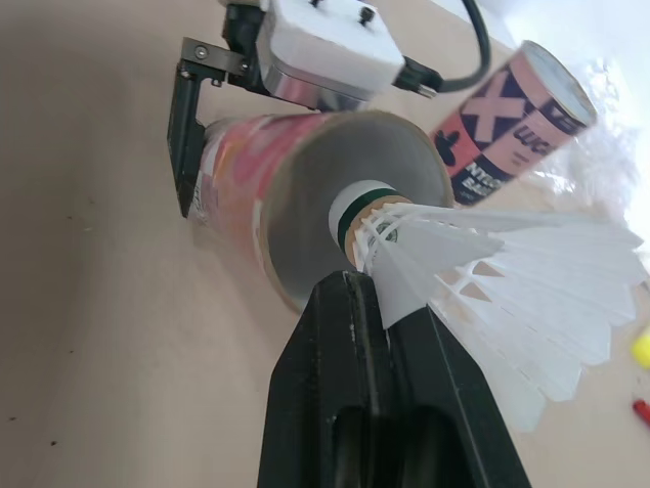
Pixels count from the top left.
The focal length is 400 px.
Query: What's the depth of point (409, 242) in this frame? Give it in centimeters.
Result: 8.7
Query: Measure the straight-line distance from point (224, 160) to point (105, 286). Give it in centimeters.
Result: 9.0
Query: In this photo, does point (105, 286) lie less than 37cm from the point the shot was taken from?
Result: yes
